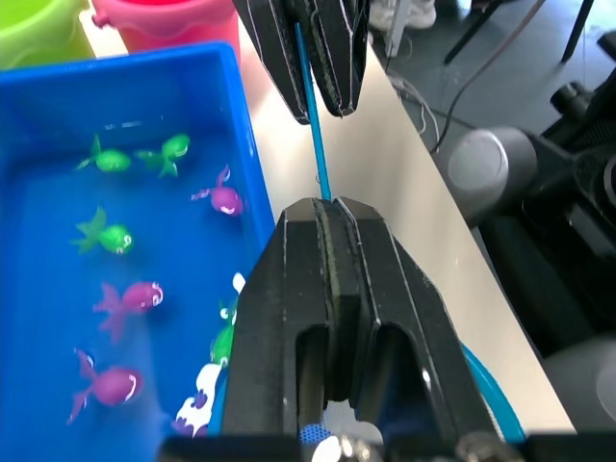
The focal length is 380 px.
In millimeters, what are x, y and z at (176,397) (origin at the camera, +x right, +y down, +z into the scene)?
(-69, 90, 201)

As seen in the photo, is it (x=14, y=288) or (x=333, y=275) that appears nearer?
(x=333, y=275)

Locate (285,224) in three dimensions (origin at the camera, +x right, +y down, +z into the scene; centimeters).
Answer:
(-0.4, -0.1, 7.2)

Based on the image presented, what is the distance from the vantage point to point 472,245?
0.906 ft

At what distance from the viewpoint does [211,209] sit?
260 millimetres

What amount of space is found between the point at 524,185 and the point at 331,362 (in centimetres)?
43.7

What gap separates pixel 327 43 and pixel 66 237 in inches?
9.10

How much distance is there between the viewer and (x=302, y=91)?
0.104m

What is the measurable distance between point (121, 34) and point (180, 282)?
0.193 meters

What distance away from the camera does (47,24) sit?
258 millimetres

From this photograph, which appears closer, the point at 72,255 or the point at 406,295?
the point at 406,295

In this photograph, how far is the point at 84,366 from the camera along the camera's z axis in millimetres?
208

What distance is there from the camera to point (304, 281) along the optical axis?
0.062 meters

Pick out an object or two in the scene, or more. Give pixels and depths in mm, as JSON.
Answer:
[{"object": "pink bucket", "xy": [165, 19], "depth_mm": 267}]

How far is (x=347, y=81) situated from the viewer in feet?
0.323

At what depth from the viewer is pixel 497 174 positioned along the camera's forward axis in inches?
16.22

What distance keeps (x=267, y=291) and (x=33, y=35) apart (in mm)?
300

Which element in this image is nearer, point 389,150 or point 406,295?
point 406,295
